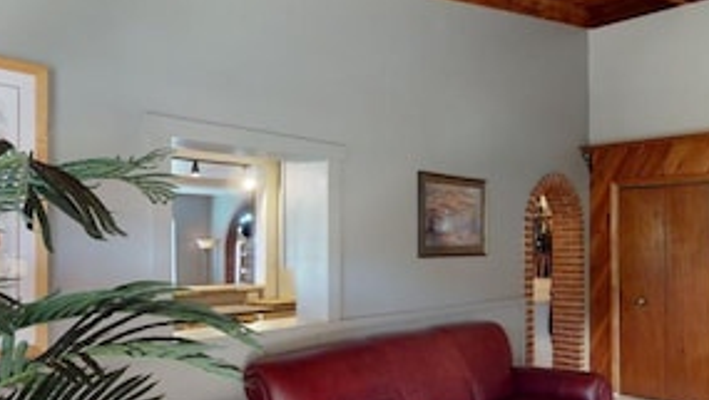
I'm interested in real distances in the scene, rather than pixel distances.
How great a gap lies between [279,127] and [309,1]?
73cm

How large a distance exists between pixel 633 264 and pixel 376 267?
8.54 ft

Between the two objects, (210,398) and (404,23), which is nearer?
(210,398)

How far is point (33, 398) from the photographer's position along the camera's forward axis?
1.23 m

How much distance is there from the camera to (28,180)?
3.19ft

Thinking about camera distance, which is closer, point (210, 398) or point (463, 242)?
point (210, 398)

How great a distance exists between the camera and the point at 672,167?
15.4ft

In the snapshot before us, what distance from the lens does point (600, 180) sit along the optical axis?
203 inches

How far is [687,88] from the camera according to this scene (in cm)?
460

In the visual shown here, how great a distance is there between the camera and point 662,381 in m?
4.66

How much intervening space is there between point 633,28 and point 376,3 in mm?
2556

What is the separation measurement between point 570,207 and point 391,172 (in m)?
2.21

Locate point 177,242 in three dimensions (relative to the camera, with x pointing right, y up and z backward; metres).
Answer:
(-1.35, -0.36, -5.10)

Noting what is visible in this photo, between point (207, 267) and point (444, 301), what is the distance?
2320 mm

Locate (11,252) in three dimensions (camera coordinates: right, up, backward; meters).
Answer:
(-1.24, -0.21, -2.47)

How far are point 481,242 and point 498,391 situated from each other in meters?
1.18

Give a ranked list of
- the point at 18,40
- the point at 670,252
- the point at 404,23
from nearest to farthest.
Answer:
the point at 18,40 < the point at 404,23 < the point at 670,252

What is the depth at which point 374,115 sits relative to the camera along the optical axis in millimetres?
3691

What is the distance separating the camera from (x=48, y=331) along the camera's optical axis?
2.51 meters

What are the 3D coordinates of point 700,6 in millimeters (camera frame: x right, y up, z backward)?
(2756, 1531, -4555)

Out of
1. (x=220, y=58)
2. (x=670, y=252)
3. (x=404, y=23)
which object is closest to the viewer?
(x=220, y=58)

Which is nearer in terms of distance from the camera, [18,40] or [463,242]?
[18,40]

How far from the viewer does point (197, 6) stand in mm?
3033
